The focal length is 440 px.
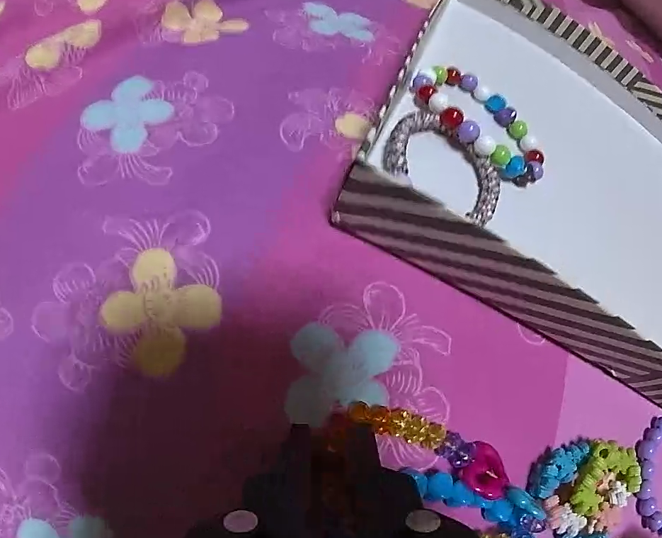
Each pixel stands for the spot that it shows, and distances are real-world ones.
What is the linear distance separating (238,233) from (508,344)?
0.109 metres

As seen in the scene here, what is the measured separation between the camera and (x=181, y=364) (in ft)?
0.416

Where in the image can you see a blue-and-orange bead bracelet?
(404, 427)

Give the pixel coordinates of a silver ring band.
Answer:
(483,190)

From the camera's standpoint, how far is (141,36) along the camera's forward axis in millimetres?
178

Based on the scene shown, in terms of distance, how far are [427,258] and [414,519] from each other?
0.095 meters

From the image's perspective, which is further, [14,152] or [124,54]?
[124,54]

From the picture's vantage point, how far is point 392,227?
0.473ft

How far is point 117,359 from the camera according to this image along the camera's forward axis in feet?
0.401

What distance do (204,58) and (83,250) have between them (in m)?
0.106

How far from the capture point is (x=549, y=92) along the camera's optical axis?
23.7 centimetres

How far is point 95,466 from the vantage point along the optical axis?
0.107 m

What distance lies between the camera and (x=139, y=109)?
0.162 meters

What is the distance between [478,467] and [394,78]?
0.588 ft

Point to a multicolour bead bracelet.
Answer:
[483, 121]

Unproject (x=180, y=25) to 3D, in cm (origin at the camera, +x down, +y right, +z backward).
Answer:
(-12.6, -7.5, -18.7)

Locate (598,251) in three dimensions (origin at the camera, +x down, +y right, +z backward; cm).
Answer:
(-1.3, 13.5, -19.1)

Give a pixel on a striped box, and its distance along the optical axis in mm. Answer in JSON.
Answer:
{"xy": [483, 260], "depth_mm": 137}

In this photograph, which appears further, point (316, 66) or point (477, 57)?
point (477, 57)

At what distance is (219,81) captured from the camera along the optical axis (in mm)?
177

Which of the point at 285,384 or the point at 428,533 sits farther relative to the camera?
the point at 285,384
